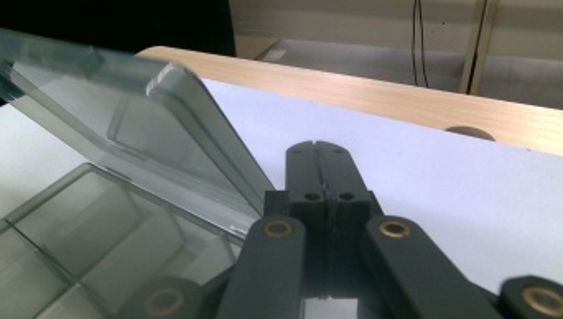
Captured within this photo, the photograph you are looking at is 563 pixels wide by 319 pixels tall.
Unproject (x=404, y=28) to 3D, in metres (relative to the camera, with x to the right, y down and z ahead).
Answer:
(0.479, -0.512, 1.375)

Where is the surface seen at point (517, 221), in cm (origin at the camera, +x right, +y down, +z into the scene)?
(15.4, 4.0, 23.1)

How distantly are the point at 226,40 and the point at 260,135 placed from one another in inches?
42.72

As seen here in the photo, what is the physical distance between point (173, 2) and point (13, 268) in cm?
103.4

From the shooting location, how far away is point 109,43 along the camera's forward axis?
954 millimetres

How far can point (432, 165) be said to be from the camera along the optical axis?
0.282 meters

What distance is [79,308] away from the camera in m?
0.198

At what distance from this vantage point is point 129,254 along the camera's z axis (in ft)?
0.695

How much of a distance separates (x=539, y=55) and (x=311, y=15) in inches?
33.99

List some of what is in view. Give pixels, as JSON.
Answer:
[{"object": "lid", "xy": [125, 117]}]

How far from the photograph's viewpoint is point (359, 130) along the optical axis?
0.328 metres

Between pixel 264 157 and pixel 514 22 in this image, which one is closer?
pixel 264 157

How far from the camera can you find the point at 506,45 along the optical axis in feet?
4.128

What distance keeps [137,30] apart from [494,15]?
1.178 m

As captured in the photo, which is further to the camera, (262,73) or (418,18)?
(418,18)

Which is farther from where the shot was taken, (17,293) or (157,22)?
(157,22)

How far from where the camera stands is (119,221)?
0.764ft

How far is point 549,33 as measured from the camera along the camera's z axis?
117.5 centimetres
